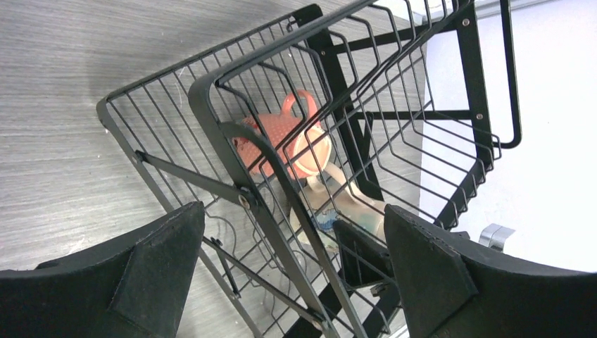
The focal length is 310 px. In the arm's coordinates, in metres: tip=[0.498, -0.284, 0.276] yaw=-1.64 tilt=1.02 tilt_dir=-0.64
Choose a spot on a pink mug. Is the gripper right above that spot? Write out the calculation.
Pink mug: at (280, 122)
Going straight down, the gripper lands at: (148, 175)
Offset right in the image ≈ 0.123 m
Offset up in the image ≈ 0.060 m
Image right, in the arm's axes = (cos(yaw), sin(yaw)) = (cos(-1.64), sin(-1.64)) = (-0.069, -0.998)
Image up, in the arm's axes = (-sin(yaw), cos(yaw)) = (0.998, -0.069)
Move = offset right × image right + offset up × image up = 0.123 × (-0.069, -0.998) + 0.060 × (0.998, -0.069) = (0.051, -0.127) m
New position = tip + move = (0.498, -0.284) + (0.051, -0.127) = (0.549, -0.411) m
Length of the move = √(0.051² + (-0.127)²) = 0.137 m
Lined up (within 0.02 m)? 0.137 ≥ 0.02, so no
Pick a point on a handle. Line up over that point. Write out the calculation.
Handle: at (510, 144)
Going straight down, the gripper lands at: (148, 175)
Offset right in the image ≈ 0.262 m
Offset up in the image ≈ 0.034 m
Image right, in the arm's axes = (cos(yaw), sin(yaw)) = (cos(-1.64), sin(-1.64)) = (-0.069, -0.998)
Image up, in the arm's axes = (-sin(yaw), cos(yaw)) = (0.998, -0.069)
Move = offset right × image right + offset up × image up = 0.262 × (-0.069, -0.998) + 0.034 × (0.998, -0.069) = (0.016, -0.264) m
New position = tip + move = (0.498, -0.284) + (0.016, -0.264) = (0.514, -0.548) m
Length of the move = √(0.016² + (-0.264)²) = 0.264 m
Lined up before the move (within 0.02 m)? 0.264 ≥ 0.02, so no
